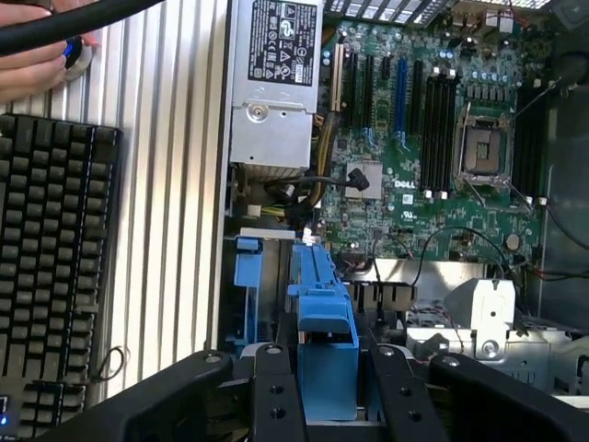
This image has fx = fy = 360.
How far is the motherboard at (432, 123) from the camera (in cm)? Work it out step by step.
True size ≈ 26.1 cm
Edge pixels: (428, 237), (436, 29)
Size in the image = √((436 − 428)² + (237 − 29)²) = 208 px
Distance from the camera = focal length × true size ÷ size in the image = 360 × 26.1 ÷ 208 = 45.2 cm
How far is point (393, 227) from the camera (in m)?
0.453
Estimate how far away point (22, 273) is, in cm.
39.3
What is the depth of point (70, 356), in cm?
39.5
